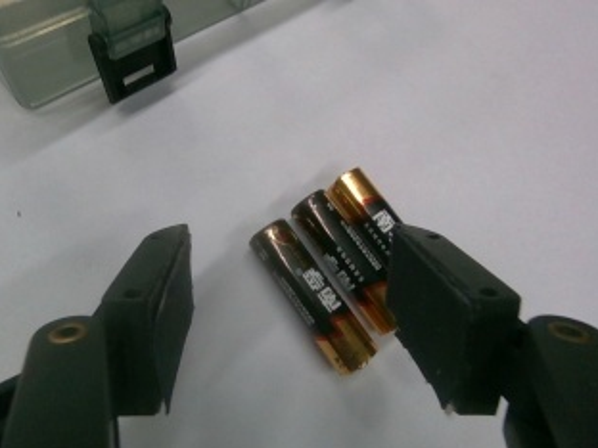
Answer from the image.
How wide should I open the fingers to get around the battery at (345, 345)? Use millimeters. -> The real-world width of the battery at (345, 345) is close to 13mm.
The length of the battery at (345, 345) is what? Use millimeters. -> Measured end to end, the battery at (345, 345) is approximately 51mm.
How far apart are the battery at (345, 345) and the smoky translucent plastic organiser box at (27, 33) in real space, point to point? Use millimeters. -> The Euclidean distance from the battery at (345, 345) to the smoky translucent plastic organiser box at (27, 33) measures 124mm.
